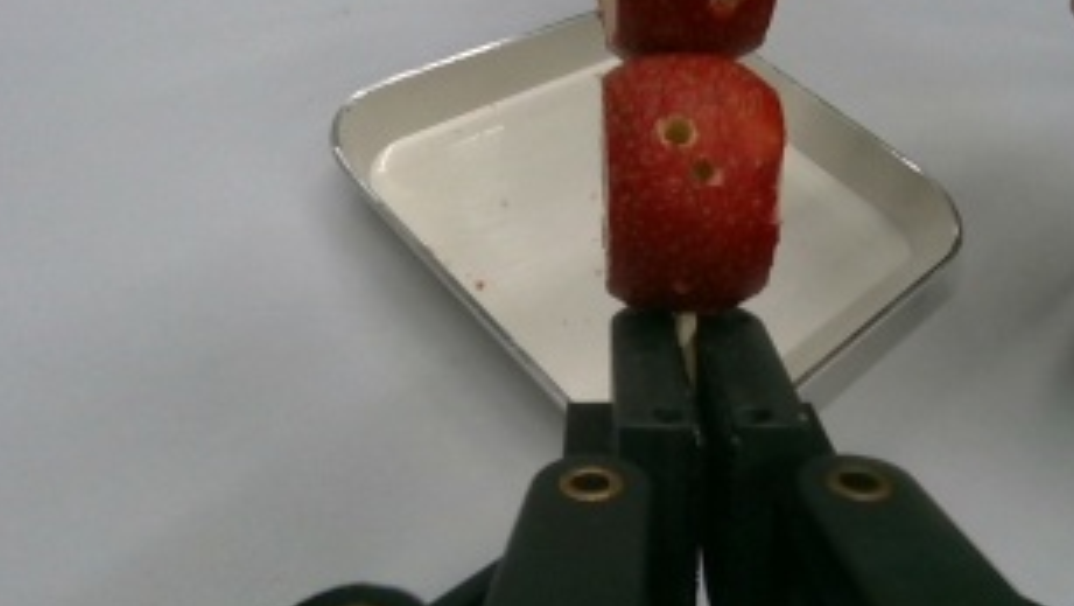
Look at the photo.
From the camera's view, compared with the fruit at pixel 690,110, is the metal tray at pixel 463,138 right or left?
left
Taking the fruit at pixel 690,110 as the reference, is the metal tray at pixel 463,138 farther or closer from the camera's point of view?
farther
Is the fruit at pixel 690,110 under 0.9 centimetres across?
no
